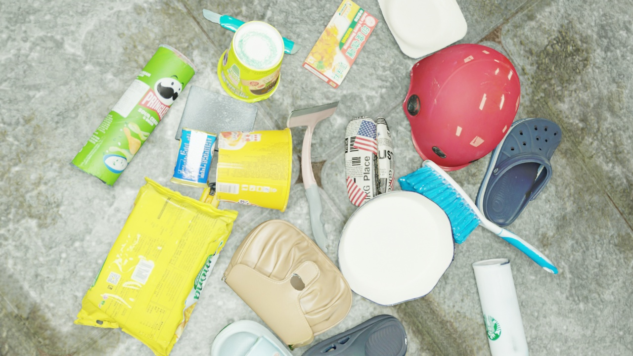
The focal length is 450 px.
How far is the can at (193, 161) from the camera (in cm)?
70.7
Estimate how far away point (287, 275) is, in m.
0.680
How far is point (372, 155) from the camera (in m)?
0.785
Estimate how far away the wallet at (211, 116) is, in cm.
77.3
